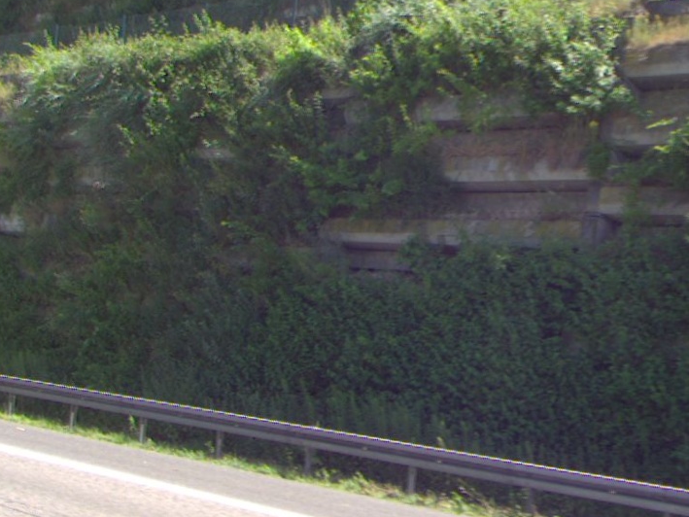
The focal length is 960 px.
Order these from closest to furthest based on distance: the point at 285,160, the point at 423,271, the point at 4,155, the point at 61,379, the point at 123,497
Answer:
the point at 123,497 < the point at 423,271 < the point at 285,160 < the point at 61,379 < the point at 4,155

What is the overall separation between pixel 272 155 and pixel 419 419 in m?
7.07

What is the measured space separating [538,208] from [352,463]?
5.59 meters

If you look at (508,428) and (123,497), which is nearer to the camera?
(123,497)

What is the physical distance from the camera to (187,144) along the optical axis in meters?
23.1

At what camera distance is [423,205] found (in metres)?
18.8

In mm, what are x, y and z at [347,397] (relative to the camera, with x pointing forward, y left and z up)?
(17253, -61, -2416)

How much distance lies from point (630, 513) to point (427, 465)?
3.09 meters

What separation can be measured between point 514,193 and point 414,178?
1.96m

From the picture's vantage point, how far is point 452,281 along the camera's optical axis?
1707 centimetres

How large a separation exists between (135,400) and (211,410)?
2.00 meters

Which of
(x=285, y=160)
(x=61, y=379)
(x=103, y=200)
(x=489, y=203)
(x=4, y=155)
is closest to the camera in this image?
(x=489, y=203)

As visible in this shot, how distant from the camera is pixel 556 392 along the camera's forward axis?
15198 mm

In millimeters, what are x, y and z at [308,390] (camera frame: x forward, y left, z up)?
(18650, 681, -2470)

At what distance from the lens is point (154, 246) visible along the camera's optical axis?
22729mm

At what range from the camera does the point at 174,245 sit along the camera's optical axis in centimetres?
2238

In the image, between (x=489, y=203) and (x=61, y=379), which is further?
(x=61, y=379)

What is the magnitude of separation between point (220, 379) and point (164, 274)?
3.56 m

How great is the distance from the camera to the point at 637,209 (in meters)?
16.1

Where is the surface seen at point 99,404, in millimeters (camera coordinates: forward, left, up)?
(17989, 4462, -2605)

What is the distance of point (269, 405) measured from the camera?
1879 centimetres

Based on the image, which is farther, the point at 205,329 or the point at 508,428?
the point at 205,329

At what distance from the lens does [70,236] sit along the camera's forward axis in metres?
24.8
